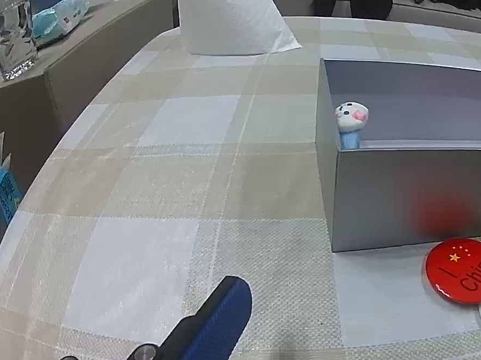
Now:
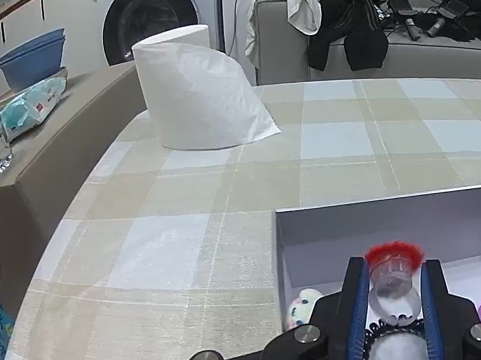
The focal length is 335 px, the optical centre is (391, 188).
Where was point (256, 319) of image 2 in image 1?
[283, 163]
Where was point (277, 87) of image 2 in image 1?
[295, 19]
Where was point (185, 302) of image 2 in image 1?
[216, 152]
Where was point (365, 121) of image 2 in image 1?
[377, 47]
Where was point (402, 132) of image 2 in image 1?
[409, 58]
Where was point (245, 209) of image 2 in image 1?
[272, 93]
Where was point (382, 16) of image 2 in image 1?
out of view
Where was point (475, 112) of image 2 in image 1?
[473, 54]
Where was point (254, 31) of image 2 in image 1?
out of view
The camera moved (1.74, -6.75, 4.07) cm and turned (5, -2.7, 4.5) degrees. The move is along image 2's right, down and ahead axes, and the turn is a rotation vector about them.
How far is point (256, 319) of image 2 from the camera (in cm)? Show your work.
In image 1: (283, 163)
Lens distortion: too large to triangulate
Depth by eye: about 16.9 cm
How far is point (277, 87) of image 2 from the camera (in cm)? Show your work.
In image 1: (295, 19)
Lens distortion: too large to triangulate
Depth by eye: about 45.1 cm
